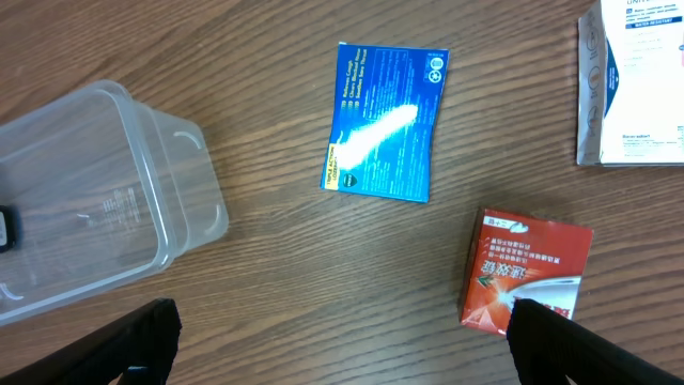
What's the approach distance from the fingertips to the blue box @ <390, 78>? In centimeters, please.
19.3 centimeters ahead.
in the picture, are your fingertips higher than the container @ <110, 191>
No.
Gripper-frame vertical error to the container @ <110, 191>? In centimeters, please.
Move 7.3 centimeters down.
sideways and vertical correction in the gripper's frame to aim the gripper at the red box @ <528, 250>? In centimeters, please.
You'd move 12.9 centimeters right and 6.4 centimeters down.
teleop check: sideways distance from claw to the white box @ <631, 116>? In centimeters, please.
My estimate is 18.3 centimeters right.
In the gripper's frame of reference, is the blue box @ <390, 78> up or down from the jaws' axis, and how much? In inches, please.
Shift 1.6 inches up.
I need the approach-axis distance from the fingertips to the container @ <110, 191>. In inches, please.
Looks like 9.5 inches.
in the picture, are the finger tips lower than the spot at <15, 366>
No.
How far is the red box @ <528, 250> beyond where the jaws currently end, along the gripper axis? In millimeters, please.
127 millimeters ahead.
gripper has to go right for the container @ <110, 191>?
no
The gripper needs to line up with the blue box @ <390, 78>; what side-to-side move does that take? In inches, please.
Best guess: 1.4 inches right.
